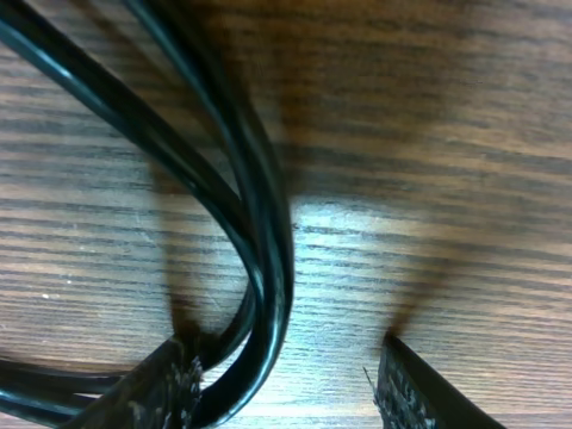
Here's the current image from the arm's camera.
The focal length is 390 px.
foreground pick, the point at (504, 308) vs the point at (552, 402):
The point at (504, 308).
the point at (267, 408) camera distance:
123 mm.
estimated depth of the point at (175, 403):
78 mm.
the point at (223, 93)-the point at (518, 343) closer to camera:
The point at (223, 93).
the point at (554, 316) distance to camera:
84 mm.
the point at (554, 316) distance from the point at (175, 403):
84 mm.
